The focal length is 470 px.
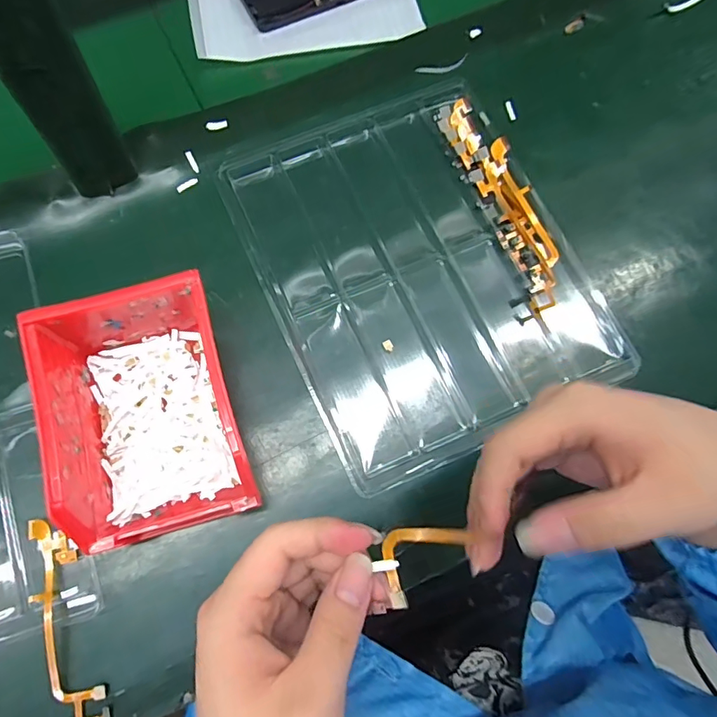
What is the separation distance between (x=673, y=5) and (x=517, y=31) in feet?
0.472

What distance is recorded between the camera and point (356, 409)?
327 mm

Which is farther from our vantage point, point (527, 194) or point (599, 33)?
point (599, 33)

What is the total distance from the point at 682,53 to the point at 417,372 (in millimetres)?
401

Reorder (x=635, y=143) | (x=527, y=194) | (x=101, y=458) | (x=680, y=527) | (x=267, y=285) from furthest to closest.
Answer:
(x=635, y=143) → (x=527, y=194) → (x=267, y=285) → (x=101, y=458) → (x=680, y=527)

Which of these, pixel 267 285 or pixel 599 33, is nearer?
pixel 267 285

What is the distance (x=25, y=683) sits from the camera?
0.251m

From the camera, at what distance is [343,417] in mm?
324

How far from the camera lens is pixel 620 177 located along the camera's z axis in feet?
1.368

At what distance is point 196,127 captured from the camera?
0.369 metres

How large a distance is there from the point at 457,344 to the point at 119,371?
239mm

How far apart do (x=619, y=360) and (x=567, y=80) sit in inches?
10.15

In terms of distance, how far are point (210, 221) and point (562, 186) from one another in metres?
0.274

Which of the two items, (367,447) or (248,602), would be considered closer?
(248,602)

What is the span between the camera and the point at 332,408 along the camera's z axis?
0.323 meters

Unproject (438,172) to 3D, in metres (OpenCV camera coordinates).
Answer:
(0.059, -0.147, 0.393)

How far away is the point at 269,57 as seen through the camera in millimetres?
415

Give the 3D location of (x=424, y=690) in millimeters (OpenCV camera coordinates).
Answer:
(49, 264, 368)

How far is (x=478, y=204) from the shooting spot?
1.253 ft

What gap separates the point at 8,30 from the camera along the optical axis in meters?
0.226

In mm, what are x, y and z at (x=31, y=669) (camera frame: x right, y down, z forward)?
(-200, 191, 252)

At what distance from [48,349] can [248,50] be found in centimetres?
31.6

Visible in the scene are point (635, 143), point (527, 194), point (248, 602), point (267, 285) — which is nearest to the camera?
point (248, 602)
